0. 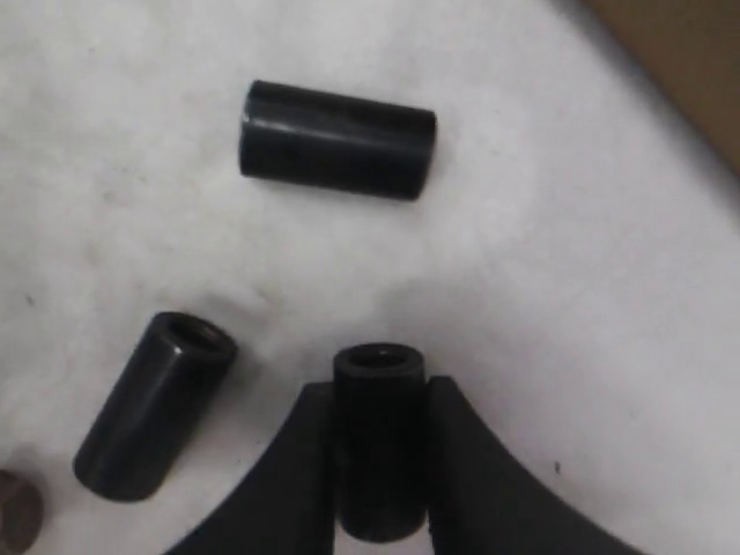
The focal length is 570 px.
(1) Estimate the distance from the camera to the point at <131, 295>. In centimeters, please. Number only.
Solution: 10.8
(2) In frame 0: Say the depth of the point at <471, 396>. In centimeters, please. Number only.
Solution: 12.2
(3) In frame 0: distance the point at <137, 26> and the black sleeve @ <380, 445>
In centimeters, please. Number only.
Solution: 8.4
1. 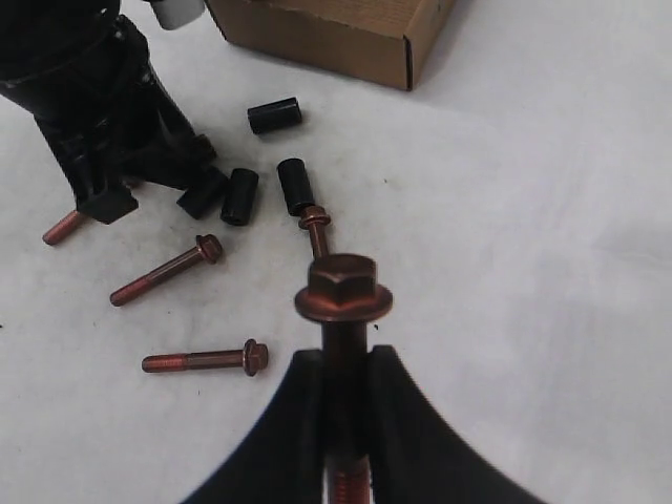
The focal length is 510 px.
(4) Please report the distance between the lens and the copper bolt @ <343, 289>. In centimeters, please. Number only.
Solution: 9.5
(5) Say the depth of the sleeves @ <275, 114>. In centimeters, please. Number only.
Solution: 31.5
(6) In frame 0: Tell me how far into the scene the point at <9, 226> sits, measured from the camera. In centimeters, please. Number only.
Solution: 10.3
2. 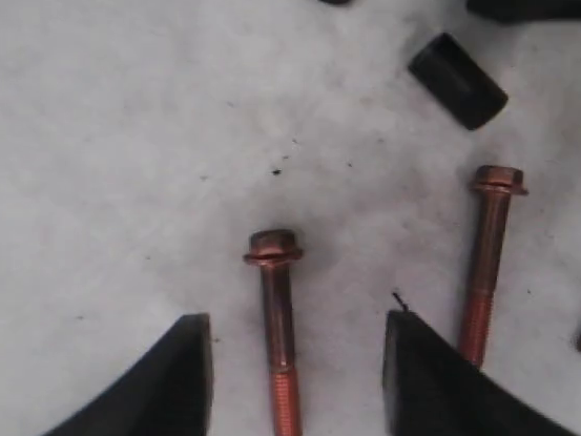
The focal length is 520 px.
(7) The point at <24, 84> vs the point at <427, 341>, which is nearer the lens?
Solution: point at <427, 341>
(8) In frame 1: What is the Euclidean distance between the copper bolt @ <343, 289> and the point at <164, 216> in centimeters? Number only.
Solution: 24.1
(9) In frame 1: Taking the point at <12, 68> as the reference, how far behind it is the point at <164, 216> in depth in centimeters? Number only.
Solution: 11.7
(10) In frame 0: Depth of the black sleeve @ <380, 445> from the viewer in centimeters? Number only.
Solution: 10.1
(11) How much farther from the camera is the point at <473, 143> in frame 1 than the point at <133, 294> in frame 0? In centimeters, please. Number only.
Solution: 19.2
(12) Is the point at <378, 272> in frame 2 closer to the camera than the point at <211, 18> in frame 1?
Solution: yes
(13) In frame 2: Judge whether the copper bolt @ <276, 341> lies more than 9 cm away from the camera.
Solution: yes
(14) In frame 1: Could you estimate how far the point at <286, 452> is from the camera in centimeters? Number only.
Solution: 7.8
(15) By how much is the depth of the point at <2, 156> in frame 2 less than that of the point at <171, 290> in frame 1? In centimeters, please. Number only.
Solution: 12.4
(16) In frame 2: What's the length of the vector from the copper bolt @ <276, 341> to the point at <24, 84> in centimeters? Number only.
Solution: 12.0
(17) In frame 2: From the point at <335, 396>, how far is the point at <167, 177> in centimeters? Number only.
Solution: 10.0
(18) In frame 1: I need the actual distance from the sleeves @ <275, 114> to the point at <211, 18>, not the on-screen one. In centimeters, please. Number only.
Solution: 9.7
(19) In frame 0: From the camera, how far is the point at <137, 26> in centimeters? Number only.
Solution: 9.8
